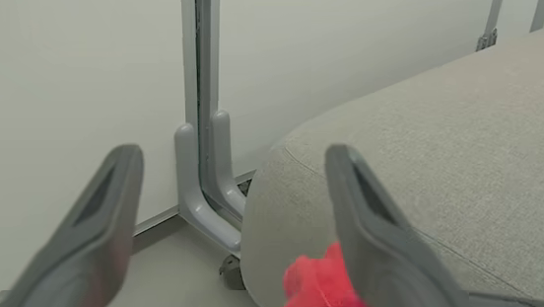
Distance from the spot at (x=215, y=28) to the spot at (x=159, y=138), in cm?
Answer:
roughly 20.7 cm
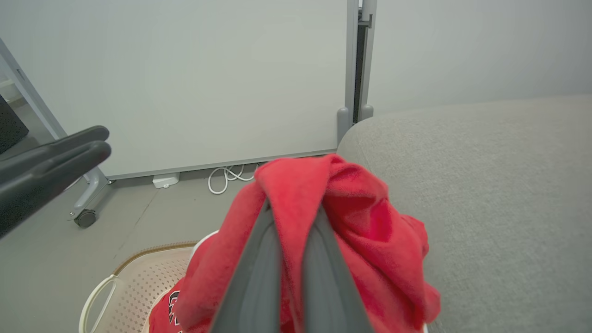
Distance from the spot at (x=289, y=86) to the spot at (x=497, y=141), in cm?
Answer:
roughly 53.2 cm
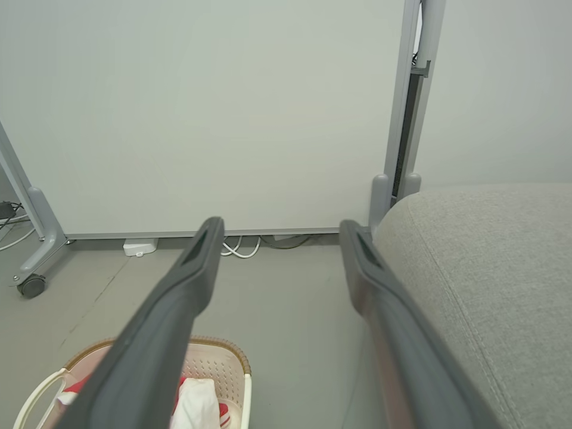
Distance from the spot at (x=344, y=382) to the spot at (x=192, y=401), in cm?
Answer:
roughly 27.8 cm
